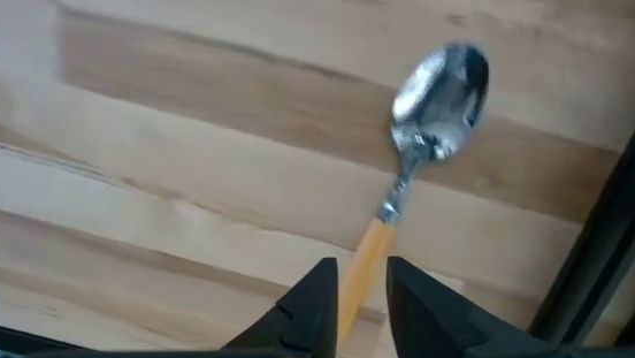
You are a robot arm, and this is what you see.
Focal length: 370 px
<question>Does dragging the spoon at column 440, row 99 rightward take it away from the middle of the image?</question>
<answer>yes</answer>
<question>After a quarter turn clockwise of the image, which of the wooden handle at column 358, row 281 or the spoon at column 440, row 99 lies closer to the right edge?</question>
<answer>the spoon</answer>
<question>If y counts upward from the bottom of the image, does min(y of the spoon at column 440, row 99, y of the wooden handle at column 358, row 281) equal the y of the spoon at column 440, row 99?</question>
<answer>no</answer>
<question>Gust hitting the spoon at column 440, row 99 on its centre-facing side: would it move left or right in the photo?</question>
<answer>right</answer>
